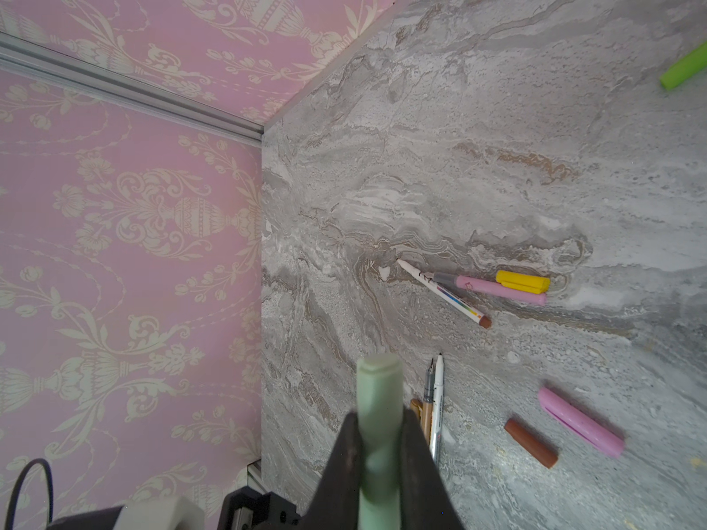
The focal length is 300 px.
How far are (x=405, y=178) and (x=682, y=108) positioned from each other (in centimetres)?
24.0

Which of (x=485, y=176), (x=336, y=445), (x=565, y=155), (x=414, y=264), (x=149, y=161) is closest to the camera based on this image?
(x=336, y=445)

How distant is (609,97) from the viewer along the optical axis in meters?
0.207

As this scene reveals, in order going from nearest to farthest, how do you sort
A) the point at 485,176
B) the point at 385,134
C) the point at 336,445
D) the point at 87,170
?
1. the point at 336,445
2. the point at 485,176
3. the point at 385,134
4. the point at 87,170

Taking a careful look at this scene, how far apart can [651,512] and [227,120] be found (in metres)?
0.842

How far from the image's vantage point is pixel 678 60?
0.179 meters

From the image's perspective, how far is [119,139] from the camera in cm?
59.2

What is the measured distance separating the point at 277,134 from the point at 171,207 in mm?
258

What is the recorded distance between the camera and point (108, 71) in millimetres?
564

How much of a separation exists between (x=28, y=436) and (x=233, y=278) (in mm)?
372

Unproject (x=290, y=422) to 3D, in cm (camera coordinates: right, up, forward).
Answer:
(-11.1, -26.9, 56.1)

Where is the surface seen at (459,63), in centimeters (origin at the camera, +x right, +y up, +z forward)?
(11.5, 20.3, 30.6)

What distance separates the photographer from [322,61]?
52.2 centimetres

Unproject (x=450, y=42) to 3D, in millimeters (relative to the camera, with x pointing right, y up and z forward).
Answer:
(108, 230, 315)

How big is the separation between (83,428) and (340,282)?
0.499 meters

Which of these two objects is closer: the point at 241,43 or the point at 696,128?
the point at 696,128

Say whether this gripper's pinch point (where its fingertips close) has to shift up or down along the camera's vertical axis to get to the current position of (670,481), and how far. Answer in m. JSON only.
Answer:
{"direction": "down", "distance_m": 0.085}

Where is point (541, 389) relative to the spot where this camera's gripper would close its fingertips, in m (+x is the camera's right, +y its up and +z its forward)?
(0.148, -0.047, 0.138)

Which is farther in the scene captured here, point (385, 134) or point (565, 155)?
point (385, 134)

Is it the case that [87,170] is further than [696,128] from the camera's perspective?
Yes

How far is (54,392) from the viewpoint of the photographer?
1.722 feet

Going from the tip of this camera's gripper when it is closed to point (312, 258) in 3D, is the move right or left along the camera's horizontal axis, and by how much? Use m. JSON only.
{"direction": "left", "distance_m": 0.074}

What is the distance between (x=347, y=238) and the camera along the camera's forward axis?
0.446 metres

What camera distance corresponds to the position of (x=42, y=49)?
51.3 centimetres

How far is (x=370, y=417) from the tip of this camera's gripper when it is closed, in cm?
1.7

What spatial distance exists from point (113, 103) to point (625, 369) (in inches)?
32.52

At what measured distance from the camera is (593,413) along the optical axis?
21.3 centimetres
